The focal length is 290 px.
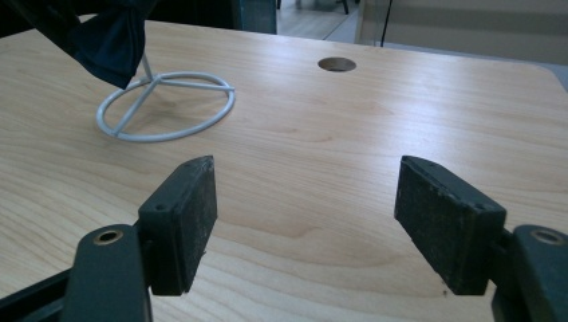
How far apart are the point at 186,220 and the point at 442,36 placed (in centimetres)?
152.0

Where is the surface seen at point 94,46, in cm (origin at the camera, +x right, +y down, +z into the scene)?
(-12.7, -7.7, 19.5)

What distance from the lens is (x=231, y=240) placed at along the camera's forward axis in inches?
6.97

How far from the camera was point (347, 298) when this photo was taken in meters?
0.150

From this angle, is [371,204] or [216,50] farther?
[216,50]

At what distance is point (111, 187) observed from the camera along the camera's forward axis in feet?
0.698

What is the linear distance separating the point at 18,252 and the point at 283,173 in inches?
6.75

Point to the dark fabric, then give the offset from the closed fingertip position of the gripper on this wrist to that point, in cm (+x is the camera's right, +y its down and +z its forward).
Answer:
[106,36], offset (-12.8, -9.0, 8.3)

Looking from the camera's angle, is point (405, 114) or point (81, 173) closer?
point (81, 173)

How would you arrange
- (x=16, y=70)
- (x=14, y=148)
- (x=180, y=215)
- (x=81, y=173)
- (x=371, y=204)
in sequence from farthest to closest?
(x=16, y=70)
(x=14, y=148)
(x=81, y=173)
(x=371, y=204)
(x=180, y=215)

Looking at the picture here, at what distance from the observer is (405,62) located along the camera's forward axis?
1.256ft

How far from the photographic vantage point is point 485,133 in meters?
0.257

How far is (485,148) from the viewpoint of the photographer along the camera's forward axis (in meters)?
0.242

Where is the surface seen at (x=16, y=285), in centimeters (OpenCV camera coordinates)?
(-14.4, 6.7, 15.6)

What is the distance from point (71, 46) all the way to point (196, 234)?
0.192m

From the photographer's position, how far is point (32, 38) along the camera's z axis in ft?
1.592

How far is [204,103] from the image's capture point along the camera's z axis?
0.305 m

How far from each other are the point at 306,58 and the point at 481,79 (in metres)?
0.215
